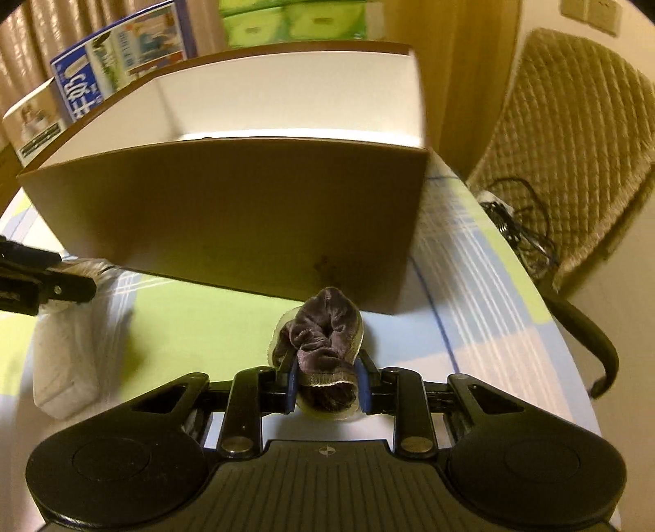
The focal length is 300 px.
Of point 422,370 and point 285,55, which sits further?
point 285,55

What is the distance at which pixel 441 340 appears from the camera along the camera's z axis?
0.18 m

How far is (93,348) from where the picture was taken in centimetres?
18.8

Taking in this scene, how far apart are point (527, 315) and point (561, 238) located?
500 mm

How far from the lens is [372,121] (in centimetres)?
32.1

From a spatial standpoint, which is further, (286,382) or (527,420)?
(286,382)

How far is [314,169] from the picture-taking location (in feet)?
0.38

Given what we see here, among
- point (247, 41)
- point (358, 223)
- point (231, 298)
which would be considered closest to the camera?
point (358, 223)

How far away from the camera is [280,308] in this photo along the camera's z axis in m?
0.20

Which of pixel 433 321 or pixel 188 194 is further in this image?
pixel 433 321

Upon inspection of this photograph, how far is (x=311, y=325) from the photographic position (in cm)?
14.0

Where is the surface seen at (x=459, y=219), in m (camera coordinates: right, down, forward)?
(0.116, -0.056, 0.247)

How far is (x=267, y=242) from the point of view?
0.16 meters

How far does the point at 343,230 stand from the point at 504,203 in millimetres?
736

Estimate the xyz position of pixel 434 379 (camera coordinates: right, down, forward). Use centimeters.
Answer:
(6.3, 5.7, 16.7)

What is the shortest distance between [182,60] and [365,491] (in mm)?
607

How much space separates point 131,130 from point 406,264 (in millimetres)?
377

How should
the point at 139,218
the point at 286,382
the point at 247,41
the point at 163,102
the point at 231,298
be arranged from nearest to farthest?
the point at 286,382 < the point at 139,218 < the point at 231,298 < the point at 163,102 < the point at 247,41

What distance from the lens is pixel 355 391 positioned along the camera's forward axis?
0.12m

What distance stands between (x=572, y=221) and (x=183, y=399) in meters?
0.69

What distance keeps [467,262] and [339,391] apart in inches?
6.02

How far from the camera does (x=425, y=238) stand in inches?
9.21

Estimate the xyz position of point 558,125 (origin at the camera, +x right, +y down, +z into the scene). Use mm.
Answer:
(491, -337, 445)
